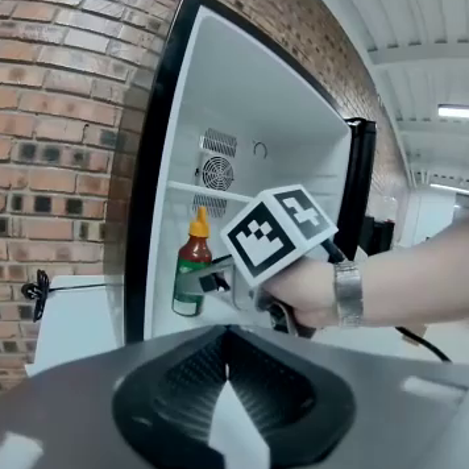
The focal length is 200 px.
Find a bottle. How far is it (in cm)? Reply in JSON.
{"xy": [194, 254], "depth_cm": 30.0}
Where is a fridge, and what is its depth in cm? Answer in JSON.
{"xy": [240, 121], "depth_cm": 42.7}
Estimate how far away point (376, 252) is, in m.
0.697
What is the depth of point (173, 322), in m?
0.290
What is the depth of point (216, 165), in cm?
42.4
